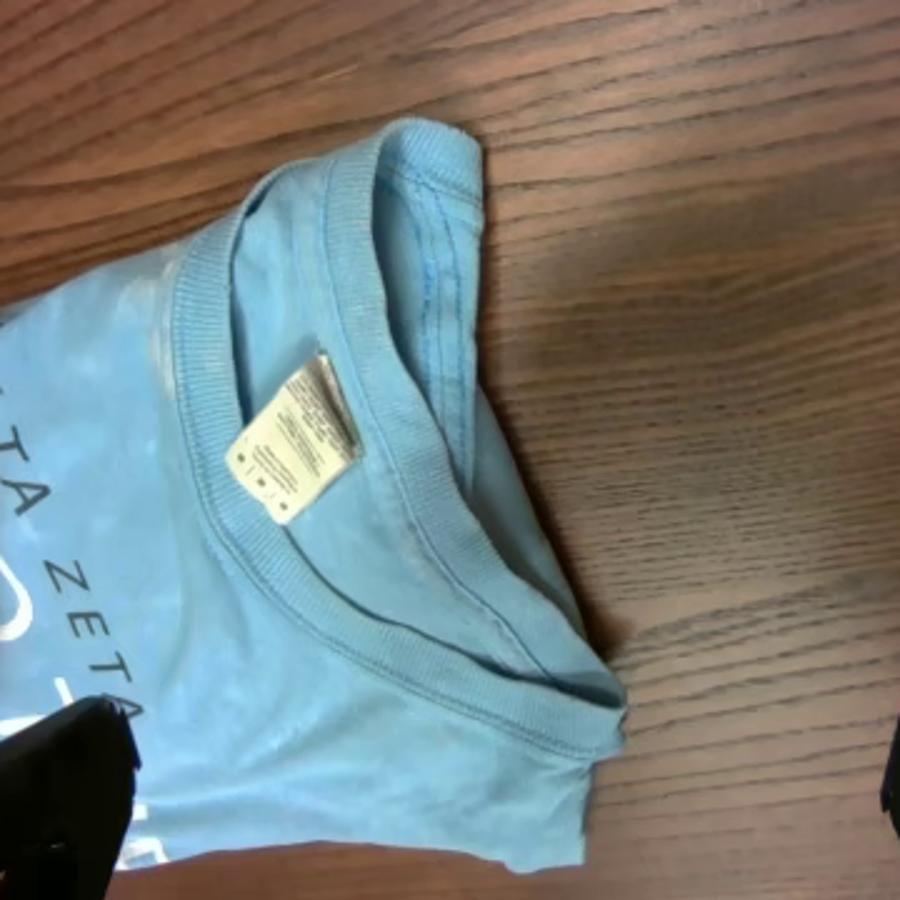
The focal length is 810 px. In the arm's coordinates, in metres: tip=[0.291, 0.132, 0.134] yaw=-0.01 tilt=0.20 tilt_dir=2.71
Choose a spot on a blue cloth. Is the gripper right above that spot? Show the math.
Blue cloth: pixel (348, 663)
Where the gripper would land: (605, 400)
Gap right in the picture ≈ -0.072 m
Gap up in the picture ≈ -0.080 m
Picture right, in the arm's axes = (cos(yaw), sin(yaw)) = (cos(-0.01), sin(-0.01)) = (1.000, -0.010)
Picture up, in the arm's axes = (-sin(yaw), cos(yaw)) = (0.010, 1.000)
Move = gap right · picture right + gap up · picture up = -0.072 · (1.000, -0.010) + (-0.080) · (0.010, 1.000) = (-0.073, -0.079) m
Goal = tip + move = (0.291, 0.132) + (-0.073, -0.079) = (0.218, 0.053) m
Length of the move = √((-0.073)² + (-0.079)²) = 0.108 m
Lined up (within 0.02 m)? 0.108 ≥ 0.02, so no
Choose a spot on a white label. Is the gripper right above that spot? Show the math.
White label: pixel (293, 451)
Where the gripper would land: (605, 400)
Gap right in the picture ≈ -0.082 m
Gap up in the picture ≈ -0.011 m
Picture right, in the arm's axes = (cos(yaw), sin(yaw)) = (cos(-0.01), sin(-0.01)) = (1.000, -0.010)
Picture up, in the arm's axes = (-sin(yaw), cos(yaw)) = (0.010, 1.000)
Move = gap right · picture right + gap up · picture up = -0.082 · (1.000, -0.010) + (-0.011) · (0.010, 1.000) = (-0.082, -0.010) m
Goal = tip + move = (0.291, 0.132) + (-0.082, -0.010) = (0.209, 0.122) m
Length of the move = √((-0.082)² + (-0.010)²) = 0.083 m
Lined up (within 0.02 m)? 0.083 ≥ 0.02, so no
